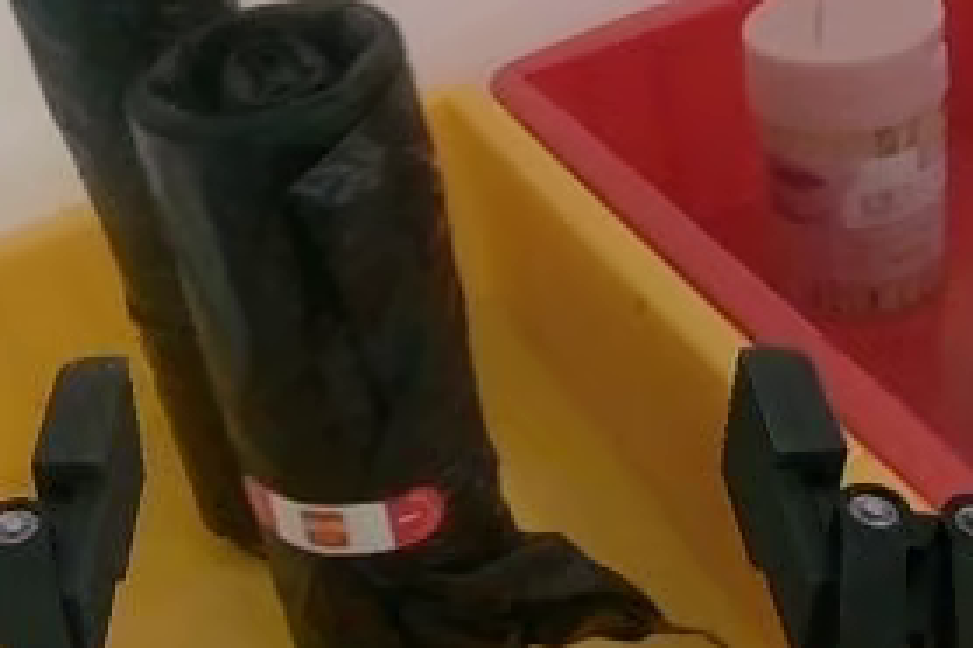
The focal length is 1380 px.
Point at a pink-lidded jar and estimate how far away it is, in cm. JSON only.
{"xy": [848, 61], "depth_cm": 34.9}
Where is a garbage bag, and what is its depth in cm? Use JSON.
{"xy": [278, 124], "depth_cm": 18.6}
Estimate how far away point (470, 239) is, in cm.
42.8
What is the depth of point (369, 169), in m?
0.193
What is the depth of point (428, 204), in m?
0.205
